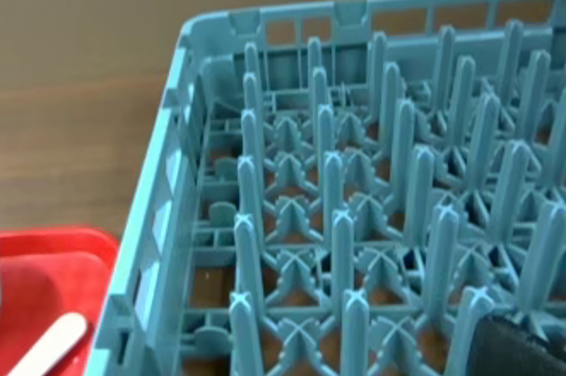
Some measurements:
Looking down the gripper's axis, how far ahead of the tips is the white plastic spoon? (Unit: millimeters) Answer: about 202 mm
Would the gripper have to move left or right to meet the white plastic spoon? Answer: left
